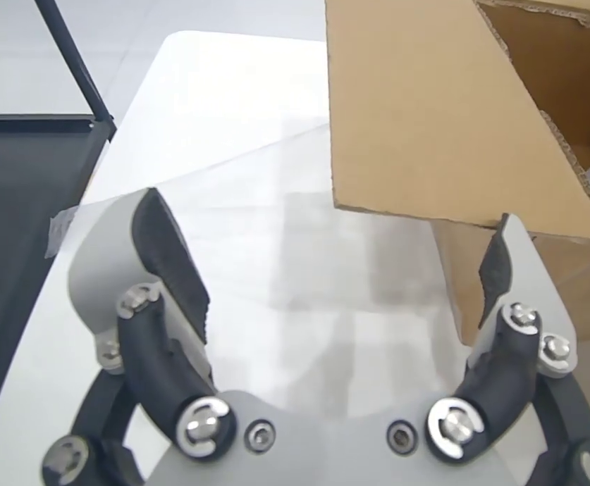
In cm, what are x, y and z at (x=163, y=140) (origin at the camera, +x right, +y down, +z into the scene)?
(-14.1, -10.9, 36.0)

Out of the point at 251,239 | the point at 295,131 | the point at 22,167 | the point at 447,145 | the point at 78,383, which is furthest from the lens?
the point at 22,167

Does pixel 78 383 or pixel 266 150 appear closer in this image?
pixel 78 383

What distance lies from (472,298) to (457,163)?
0.451 ft

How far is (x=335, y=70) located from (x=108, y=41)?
6.012 ft

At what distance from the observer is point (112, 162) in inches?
13.46

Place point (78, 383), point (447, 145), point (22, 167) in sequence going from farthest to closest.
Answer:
point (22, 167) > point (78, 383) > point (447, 145)

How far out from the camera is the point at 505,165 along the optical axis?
14.0 cm

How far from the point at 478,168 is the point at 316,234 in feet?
0.602

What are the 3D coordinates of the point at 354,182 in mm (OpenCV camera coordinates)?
(23, -24, 129)

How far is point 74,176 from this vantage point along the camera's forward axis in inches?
23.28

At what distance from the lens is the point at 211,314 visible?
0.275m

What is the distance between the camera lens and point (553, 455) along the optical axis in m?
0.067

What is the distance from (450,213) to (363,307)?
0.541 ft

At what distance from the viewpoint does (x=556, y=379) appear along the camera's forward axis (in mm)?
74

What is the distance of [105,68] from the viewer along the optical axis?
140.9 cm

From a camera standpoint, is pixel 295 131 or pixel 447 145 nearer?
pixel 447 145

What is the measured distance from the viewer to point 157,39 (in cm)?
153.8

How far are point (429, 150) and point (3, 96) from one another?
1711mm

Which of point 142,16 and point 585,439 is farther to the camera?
point 142,16

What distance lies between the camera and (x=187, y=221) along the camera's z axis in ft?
1.025

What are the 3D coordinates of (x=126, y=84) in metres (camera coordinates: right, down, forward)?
(-0.697, -0.648, 1.362)

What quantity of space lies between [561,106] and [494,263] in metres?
0.342
